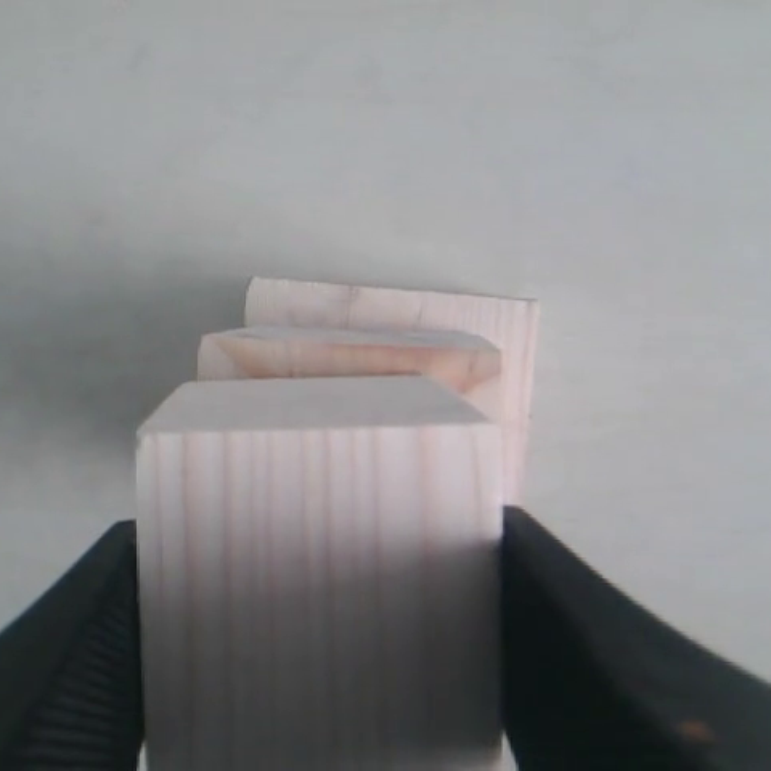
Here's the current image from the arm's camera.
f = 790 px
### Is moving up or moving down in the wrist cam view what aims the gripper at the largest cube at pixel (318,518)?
Nudge it up.

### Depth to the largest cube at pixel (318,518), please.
The camera is 103 mm from the largest cube at pixel (318,518).

